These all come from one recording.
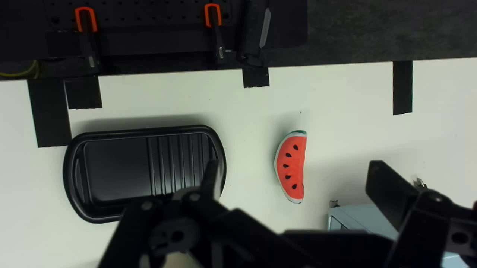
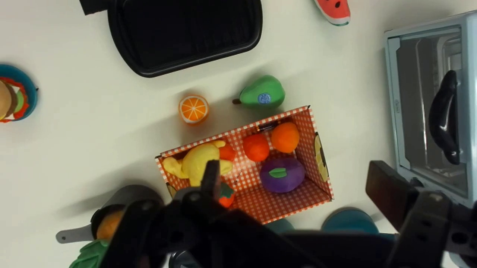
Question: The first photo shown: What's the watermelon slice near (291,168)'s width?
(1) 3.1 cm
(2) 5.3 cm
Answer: (2)

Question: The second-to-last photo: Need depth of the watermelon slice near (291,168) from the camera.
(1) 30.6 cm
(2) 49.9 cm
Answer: (2)

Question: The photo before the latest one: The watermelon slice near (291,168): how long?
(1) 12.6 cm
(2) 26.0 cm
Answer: (1)

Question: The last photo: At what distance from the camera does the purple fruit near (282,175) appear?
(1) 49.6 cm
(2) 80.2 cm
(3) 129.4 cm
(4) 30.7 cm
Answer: (1)

